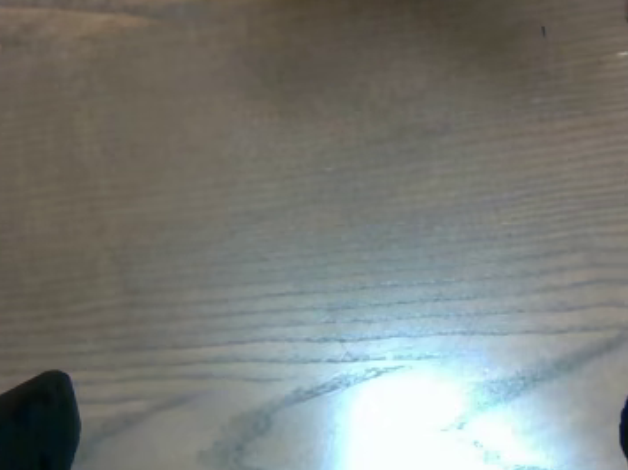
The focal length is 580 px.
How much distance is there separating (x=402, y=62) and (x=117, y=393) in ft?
0.701

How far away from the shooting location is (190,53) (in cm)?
27.1

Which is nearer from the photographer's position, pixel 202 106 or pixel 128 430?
pixel 202 106

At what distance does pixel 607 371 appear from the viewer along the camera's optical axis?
0.268 meters

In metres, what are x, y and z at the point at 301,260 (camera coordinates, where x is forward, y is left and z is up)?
(0.278, 0.006, -0.012)

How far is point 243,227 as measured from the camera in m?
0.279

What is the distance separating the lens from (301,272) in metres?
0.278

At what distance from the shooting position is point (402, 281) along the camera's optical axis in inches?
10.78

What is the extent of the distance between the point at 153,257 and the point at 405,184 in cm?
12.7

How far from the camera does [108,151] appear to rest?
11.05 inches

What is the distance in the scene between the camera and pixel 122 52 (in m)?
0.274

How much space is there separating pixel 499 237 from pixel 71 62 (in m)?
0.221

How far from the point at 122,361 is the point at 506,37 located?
242 mm

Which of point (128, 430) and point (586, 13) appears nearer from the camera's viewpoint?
point (586, 13)

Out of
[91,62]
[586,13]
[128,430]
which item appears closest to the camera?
[586,13]

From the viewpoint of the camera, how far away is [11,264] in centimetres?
29.3

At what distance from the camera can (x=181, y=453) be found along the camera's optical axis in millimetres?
296

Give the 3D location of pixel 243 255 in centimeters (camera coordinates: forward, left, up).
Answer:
(28.0, 3.4, -0.9)

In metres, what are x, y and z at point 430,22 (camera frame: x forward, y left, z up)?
(0.258, -0.054, 0.098)

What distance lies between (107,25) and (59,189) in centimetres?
8.3

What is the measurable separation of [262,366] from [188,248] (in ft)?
0.224

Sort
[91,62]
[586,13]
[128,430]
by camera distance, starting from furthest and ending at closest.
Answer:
1. [128,430]
2. [91,62]
3. [586,13]
